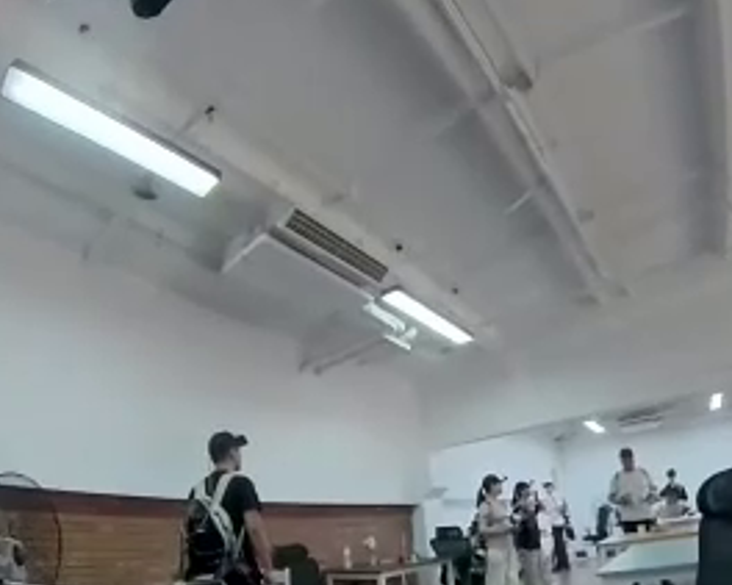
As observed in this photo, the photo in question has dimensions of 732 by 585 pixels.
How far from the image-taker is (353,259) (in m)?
2.920

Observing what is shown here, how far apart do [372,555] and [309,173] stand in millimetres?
3595

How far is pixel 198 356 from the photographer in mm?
3669

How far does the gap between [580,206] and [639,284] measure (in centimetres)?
144.8

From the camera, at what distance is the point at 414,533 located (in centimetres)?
443.7

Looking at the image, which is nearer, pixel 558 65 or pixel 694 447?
pixel 558 65

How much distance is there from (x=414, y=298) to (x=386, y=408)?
205.0 centimetres

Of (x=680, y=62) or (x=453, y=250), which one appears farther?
(x=453, y=250)

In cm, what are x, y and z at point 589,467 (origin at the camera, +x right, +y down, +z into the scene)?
(282.6, 219.2, 453.0)

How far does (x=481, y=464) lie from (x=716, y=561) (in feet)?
14.797

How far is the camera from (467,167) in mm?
3044

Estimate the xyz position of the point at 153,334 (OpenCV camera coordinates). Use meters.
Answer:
(-1.709, 0.257, 3.483)

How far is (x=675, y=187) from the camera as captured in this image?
2.961m

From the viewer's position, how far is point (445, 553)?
12.932 feet

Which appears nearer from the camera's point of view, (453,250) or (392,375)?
(453,250)

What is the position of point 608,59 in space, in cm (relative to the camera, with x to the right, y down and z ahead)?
(133.3, -154.3, 229.5)

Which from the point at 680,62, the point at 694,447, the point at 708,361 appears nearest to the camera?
the point at 680,62

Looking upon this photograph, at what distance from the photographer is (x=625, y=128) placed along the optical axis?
2649mm

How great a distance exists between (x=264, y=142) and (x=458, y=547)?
4153 mm

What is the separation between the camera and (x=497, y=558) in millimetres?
3385

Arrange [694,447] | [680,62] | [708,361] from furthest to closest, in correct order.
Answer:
[694,447], [708,361], [680,62]

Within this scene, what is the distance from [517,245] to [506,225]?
271mm

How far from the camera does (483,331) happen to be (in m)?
4.606
